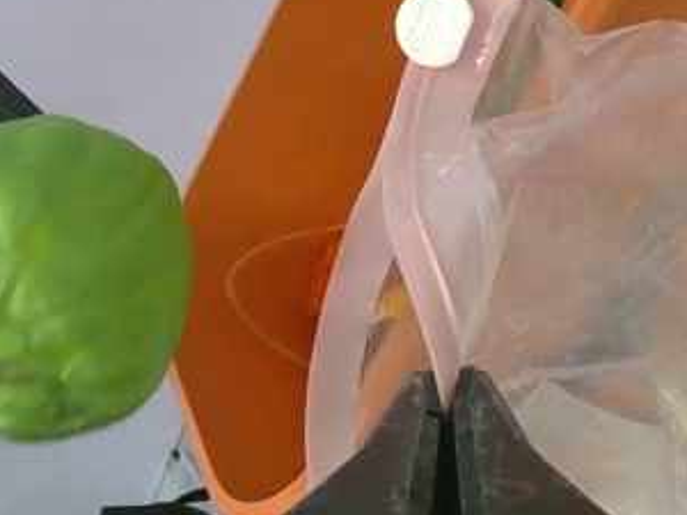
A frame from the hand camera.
Which of these is closer to the viewer: pixel column 376, row 111 or pixel column 291, row 470?
pixel column 291, row 470
Kindly provide the distance between pixel column 376, row 111 and pixel column 37, row 46. Report lengths in inches. No need to be exact. Digits only.
13
So how far away from us is pixel column 49, row 390 in this picture? Report lengths in inches. No need to be exact. Digits only.
8
Which is farther out, pixel column 106, row 358 or pixel column 10, row 53?
pixel column 10, row 53
